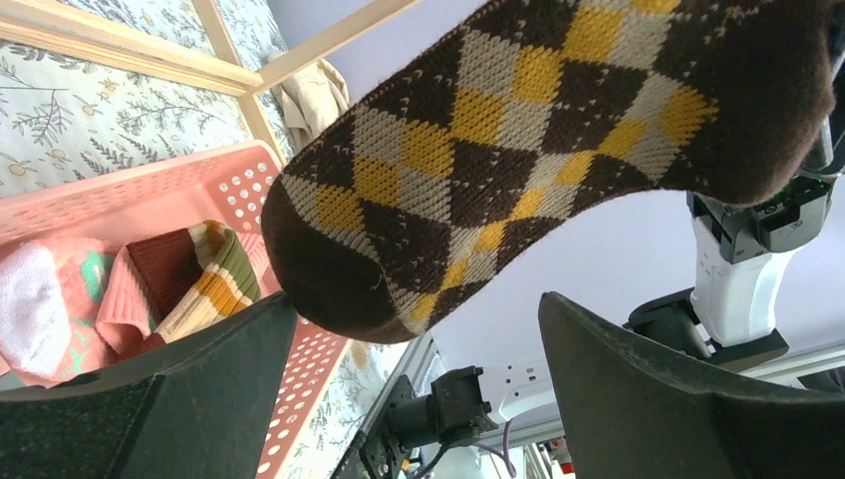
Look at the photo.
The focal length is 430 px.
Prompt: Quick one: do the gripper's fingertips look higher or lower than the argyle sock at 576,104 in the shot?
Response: The gripper's fingertips are lower in the shot.

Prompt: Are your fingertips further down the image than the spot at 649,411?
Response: No.

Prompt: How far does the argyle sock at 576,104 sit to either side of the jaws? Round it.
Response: It comes to 4 centimeters to the right.

